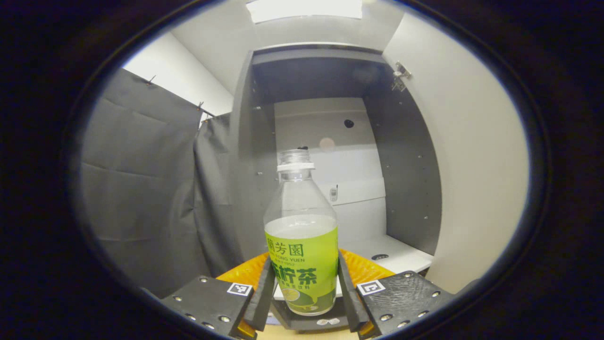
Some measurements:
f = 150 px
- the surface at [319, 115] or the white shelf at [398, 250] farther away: the surface at [319, 115]
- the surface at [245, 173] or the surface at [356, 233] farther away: the surface at [356, 233]
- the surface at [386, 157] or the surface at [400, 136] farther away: the surface at [386, 157]
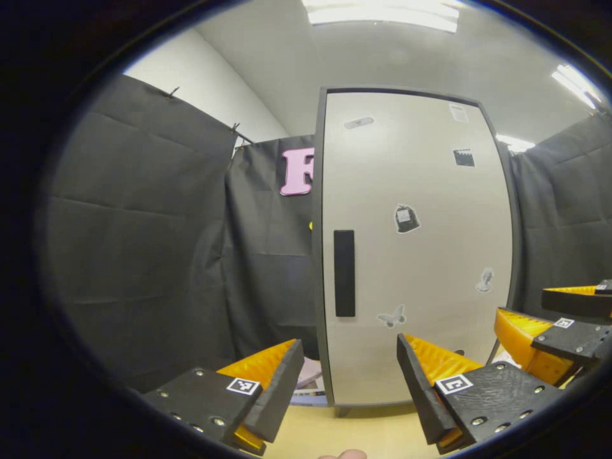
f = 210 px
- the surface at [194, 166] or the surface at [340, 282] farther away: the surface at [194, 166]
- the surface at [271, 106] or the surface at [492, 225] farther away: the surface at [271, 106]
